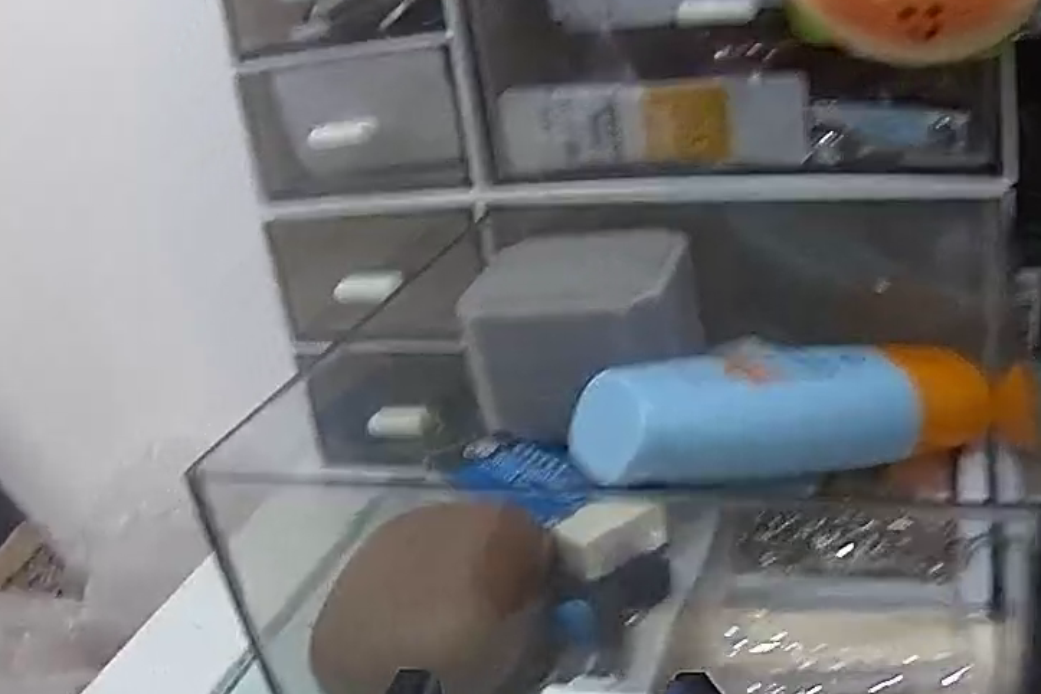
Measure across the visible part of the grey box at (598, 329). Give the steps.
Real size ~ 6.0 cm
Edges: (466, 351), (699, 313)
Size in the image = sqrt((699 - 466)**2 + (351 - 313)**2) = 236 px
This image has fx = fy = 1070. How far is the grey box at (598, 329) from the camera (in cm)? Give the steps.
Distance from the camera = focal length * real size / size in the image = 1070 * 6.0 / 236 = 27.2 cm
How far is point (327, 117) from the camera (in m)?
0.299
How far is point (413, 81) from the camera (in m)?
0.287
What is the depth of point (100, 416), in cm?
61.7
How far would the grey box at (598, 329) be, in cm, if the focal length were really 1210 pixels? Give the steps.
Distance from the camera = focal length * real size / size in the image = 1210 * 6.0 / 236 = 30.8 cm
